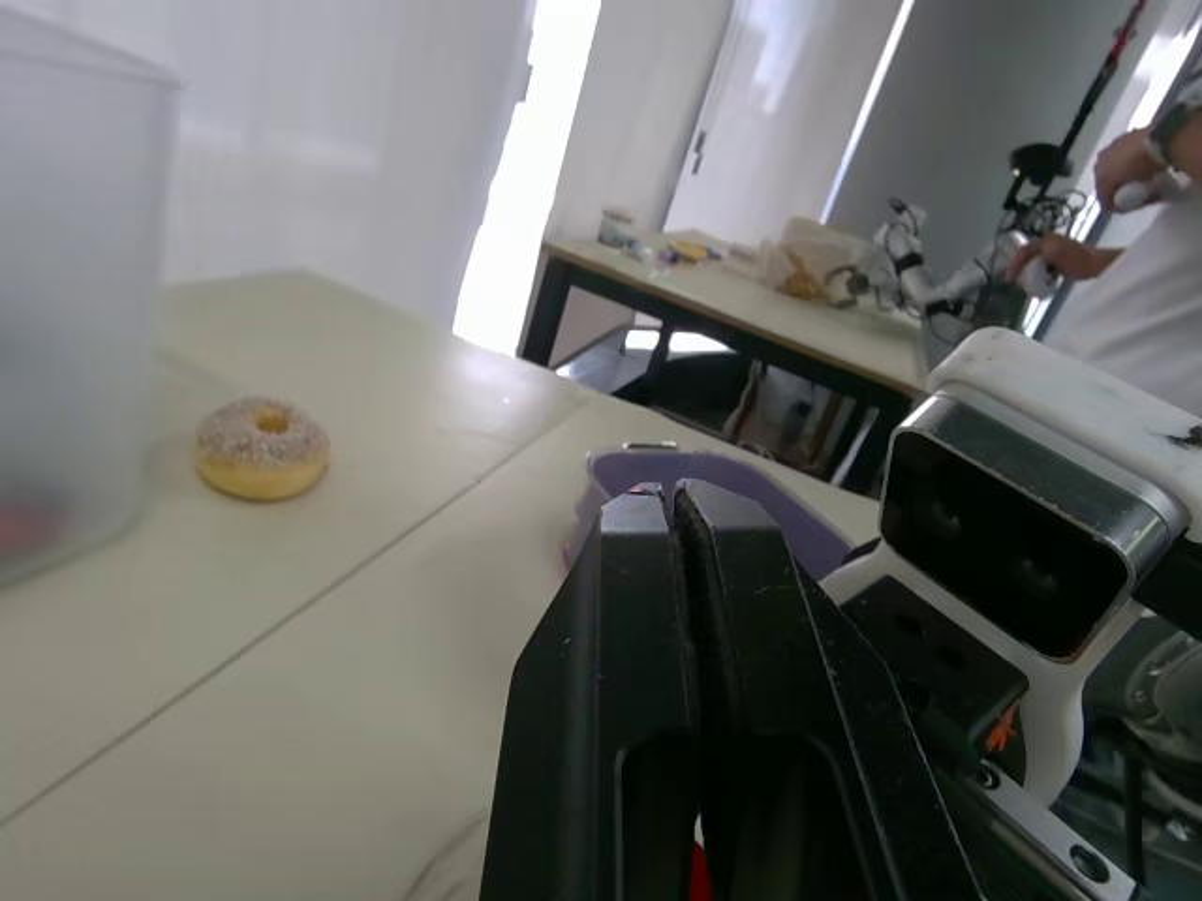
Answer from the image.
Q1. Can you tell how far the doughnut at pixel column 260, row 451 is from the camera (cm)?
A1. About 42.9 cm.

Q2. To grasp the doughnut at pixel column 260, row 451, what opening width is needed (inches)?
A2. Roughly 2.9 in.

